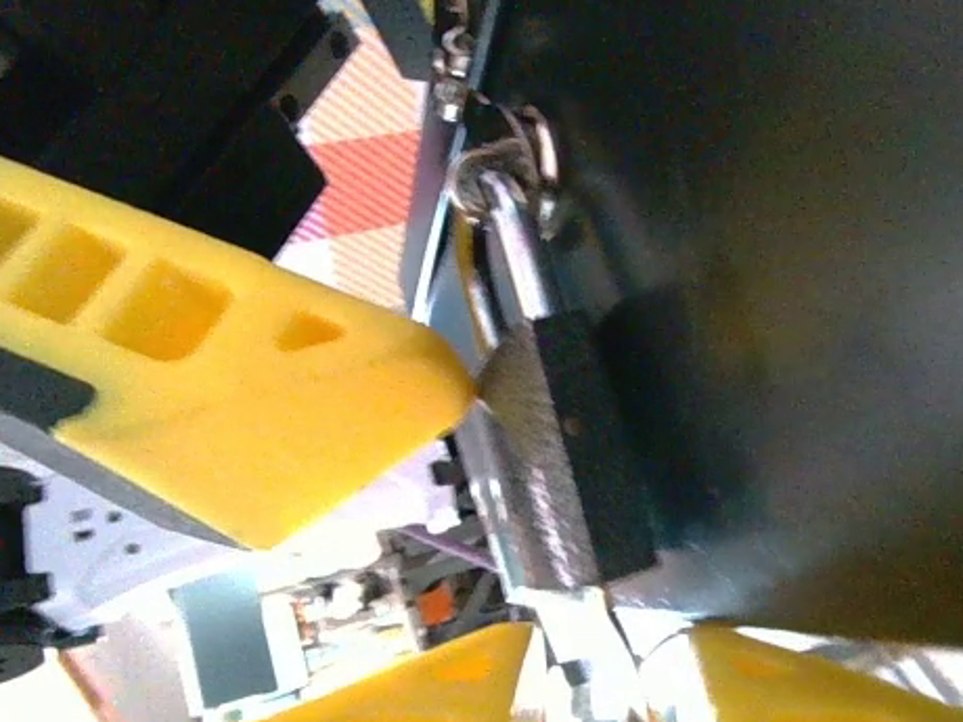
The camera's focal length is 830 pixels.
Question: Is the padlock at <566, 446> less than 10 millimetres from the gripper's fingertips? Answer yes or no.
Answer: No

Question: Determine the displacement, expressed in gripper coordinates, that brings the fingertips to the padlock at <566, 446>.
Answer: Left: 5 millimetres, then up: 24 millimetres, then forward: 9 millimetres

